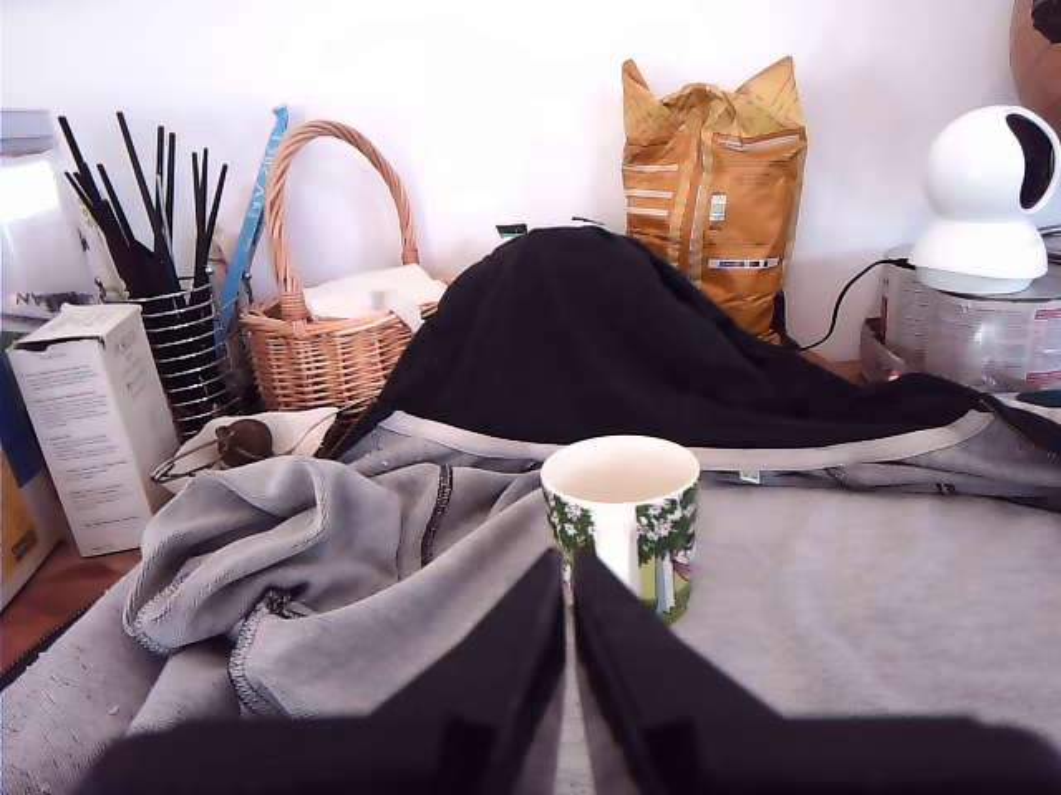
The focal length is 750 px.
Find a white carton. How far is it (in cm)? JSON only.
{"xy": [93, 424], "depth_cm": 46.4}
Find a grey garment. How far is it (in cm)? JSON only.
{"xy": [299, 562], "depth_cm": 38.8}
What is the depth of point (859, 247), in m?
0.716
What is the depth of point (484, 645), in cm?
9.5
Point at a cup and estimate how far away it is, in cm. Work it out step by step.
Location: (624, 515)
Endpoints: (550, 519), (693, 533)
Apparent span = √((693 − 550)² + (533 − 519)²) = 144 px
True span ≈ 7.1 cm
Distance = focal length × true span / apparent span = 750 × 7.1 / 144 = 37.0 cm
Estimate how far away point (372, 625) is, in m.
0.363
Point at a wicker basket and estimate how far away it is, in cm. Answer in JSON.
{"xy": [332, 342], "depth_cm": 60.3}
